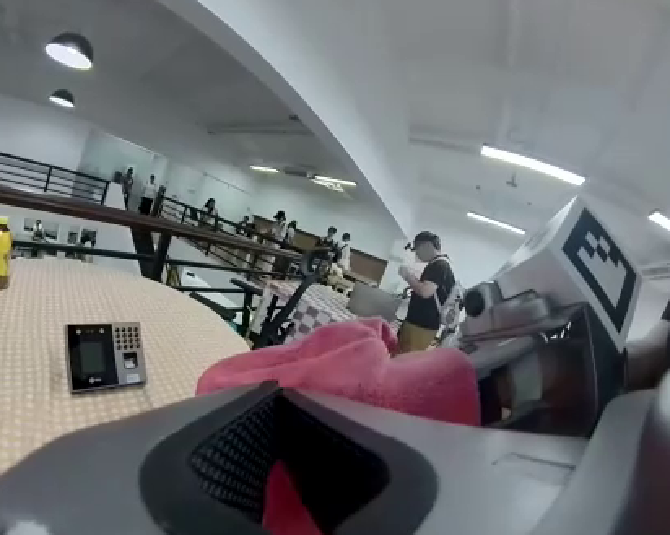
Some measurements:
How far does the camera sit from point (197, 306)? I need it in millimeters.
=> 920 mm.
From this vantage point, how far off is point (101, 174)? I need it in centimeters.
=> 459.1 cm.
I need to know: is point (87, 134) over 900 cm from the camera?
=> No.
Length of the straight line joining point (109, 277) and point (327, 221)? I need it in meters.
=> 6.936 m.
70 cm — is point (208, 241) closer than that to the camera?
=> No.
